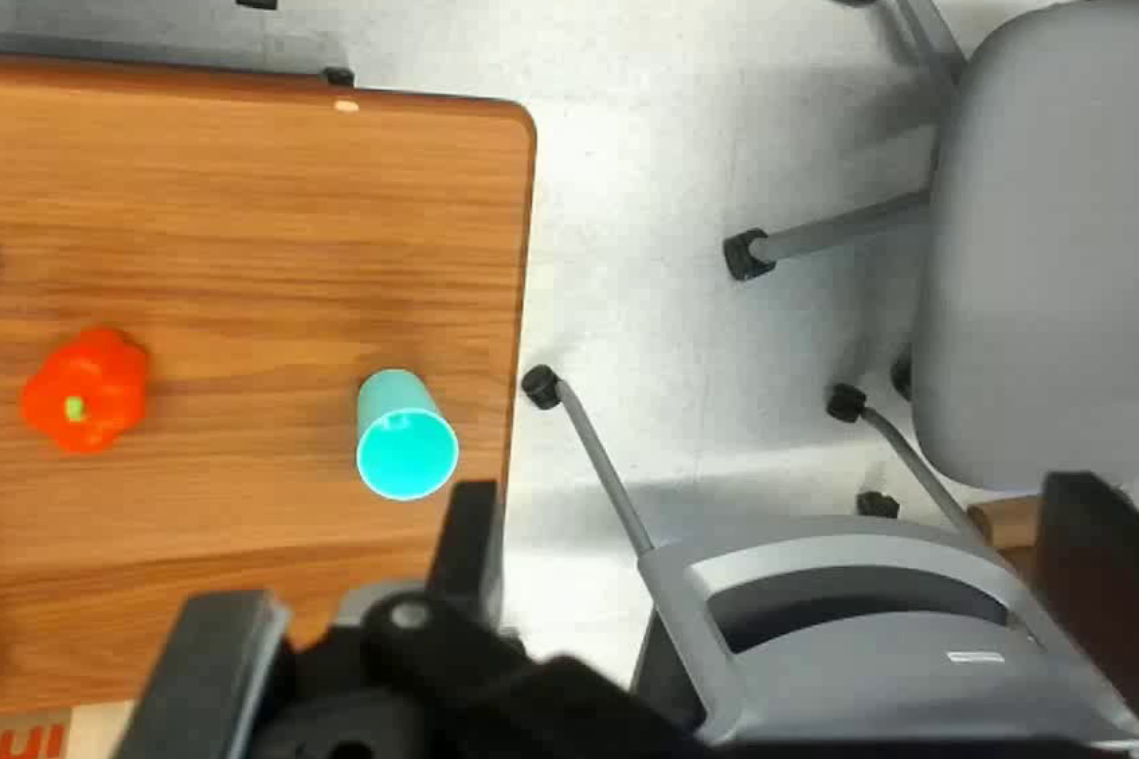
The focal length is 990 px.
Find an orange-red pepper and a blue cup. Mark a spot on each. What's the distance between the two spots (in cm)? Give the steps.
Orange-red pepper: pixel (86, 388), depth ≈ 42.9 cm
Blue cup: pixel (408, 445), depth ≈ 46.6 cm
Difference in the image plane ≈ 13.5 cm
Depth difference = 46.6 − 42.9 = 3.7 cm
Distance = √(difference in the image plane² + depth difference²) = √(13.5² + 3.7²) = 14.0 cm
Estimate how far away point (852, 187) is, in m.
1.373
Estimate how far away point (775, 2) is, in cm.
124.1
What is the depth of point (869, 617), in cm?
81.3
